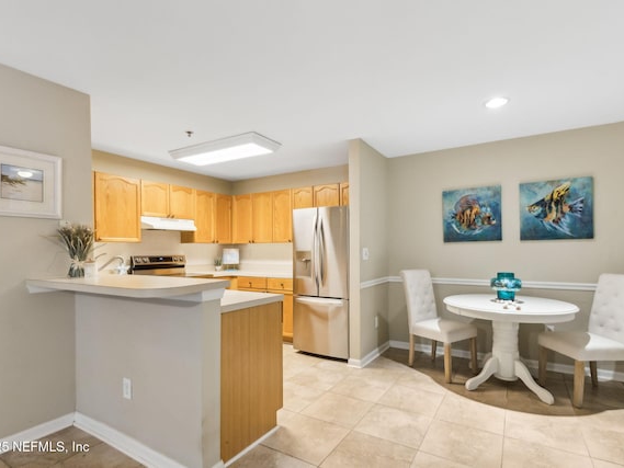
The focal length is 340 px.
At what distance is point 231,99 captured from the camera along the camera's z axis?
101 inches

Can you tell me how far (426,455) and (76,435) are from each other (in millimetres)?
2264

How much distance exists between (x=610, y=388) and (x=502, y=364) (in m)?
0.90

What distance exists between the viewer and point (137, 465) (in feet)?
6.43

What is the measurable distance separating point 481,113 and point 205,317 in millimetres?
2695

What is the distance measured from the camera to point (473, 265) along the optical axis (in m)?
3.71

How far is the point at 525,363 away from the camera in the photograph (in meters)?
3.38

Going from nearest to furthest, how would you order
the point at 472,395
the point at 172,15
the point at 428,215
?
the point at 172,15 → the point at 472,395 → the point at 428,215

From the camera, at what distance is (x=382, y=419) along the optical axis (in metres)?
2.44

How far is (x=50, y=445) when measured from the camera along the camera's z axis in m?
2.17

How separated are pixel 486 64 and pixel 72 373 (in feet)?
11.4

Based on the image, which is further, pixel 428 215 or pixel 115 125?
pixel 428 215

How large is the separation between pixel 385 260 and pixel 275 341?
220 cm

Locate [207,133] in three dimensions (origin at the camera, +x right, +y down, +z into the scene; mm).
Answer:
(-1019, -990, 3326)

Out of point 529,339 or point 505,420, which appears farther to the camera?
point 529,339

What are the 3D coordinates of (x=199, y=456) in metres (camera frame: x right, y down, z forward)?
(-0.59, 1.16, 1.77)

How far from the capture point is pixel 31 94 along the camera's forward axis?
7.29 feet

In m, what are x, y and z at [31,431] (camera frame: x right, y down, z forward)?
(-1.81, 1.27, 2.21)

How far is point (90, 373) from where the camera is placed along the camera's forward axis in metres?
2.36

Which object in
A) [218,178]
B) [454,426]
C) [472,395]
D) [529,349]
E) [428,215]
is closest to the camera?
[454,426]

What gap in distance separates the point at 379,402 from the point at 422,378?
689 mm

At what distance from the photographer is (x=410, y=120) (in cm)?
299
